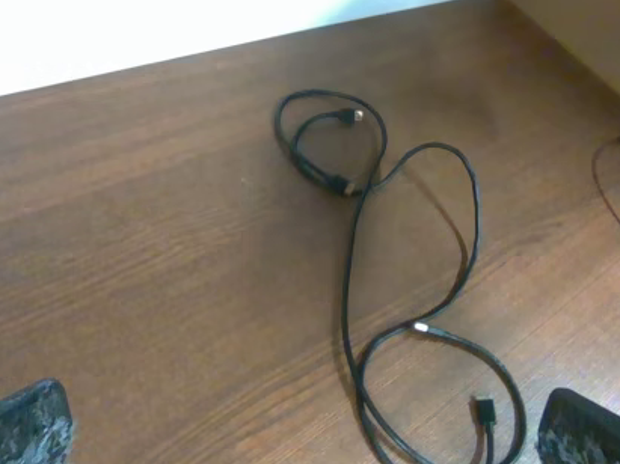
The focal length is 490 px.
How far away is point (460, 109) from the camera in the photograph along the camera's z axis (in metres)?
0.694

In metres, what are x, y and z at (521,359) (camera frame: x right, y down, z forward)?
(0.212, 0.128, 0.486)

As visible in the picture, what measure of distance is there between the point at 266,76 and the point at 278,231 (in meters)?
0.234

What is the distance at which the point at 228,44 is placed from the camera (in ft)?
2.076

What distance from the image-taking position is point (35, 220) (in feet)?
1.419

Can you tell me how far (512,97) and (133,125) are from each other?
0.554 metres

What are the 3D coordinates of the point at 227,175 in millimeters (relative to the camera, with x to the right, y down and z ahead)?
(-87, -59, 517)

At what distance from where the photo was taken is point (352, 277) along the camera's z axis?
0.487 meters

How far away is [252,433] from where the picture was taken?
1.254 ft

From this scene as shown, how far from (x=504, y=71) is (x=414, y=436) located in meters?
0.611

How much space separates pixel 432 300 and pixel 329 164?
191mm

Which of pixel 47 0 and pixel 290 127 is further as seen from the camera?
pixel 290 127

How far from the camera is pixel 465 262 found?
1.763 feet

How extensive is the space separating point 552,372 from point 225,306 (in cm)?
33.3

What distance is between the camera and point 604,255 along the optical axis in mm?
604

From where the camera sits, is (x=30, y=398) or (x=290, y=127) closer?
(x=30, y=398)

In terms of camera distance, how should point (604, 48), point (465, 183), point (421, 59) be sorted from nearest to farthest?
1. point (465, 183)
2. point (421, 59)
3. point (604, 48)

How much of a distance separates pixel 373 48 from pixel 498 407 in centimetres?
51.5

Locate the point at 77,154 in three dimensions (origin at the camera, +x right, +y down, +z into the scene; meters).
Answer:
(-0.228, -0.076, 0.482)

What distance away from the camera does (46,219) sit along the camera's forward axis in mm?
436

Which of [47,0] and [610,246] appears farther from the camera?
[610,246]

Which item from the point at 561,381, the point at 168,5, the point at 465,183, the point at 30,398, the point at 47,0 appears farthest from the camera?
the point at 465,183

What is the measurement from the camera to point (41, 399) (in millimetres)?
85
